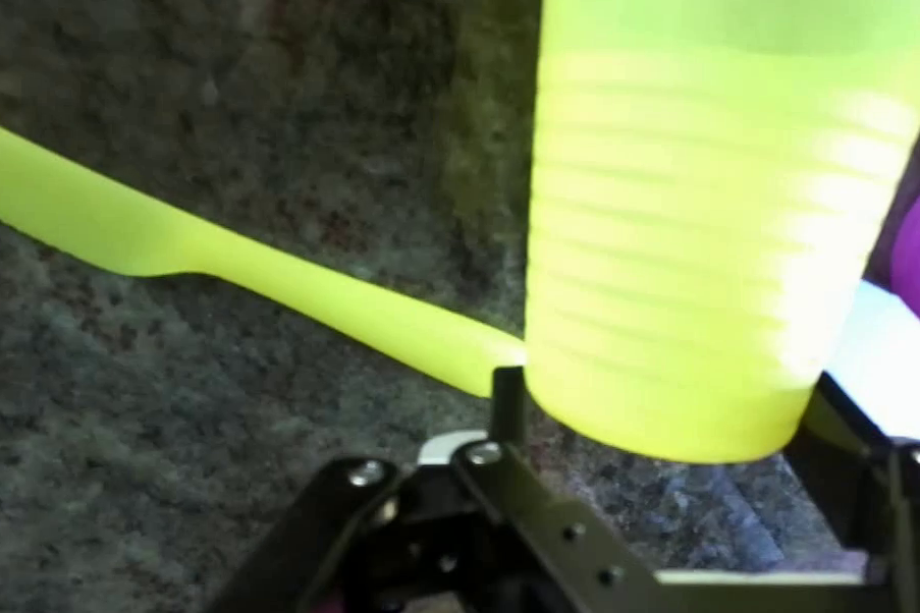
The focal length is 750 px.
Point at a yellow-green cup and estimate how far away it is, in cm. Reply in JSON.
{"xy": [739, 78], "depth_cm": 11.1}
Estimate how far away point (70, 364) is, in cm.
18.8
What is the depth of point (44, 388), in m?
0.190
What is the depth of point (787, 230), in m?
0.122
